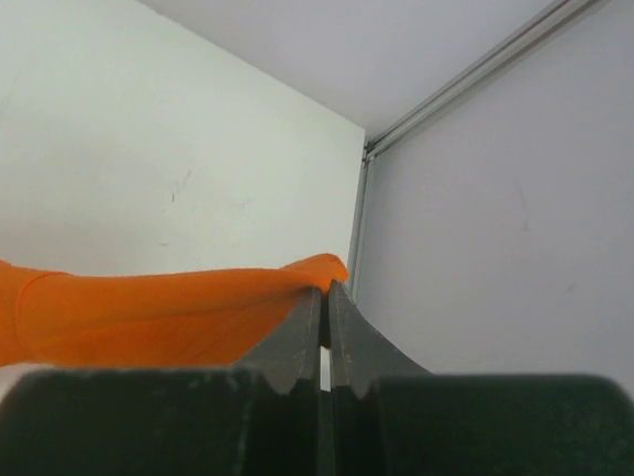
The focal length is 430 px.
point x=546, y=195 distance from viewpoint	0.492 m
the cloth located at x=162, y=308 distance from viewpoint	0.159 m
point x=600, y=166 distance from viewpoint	0.446 m
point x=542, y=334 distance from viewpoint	0.437 m
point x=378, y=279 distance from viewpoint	0.721 m
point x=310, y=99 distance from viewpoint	0.780 m
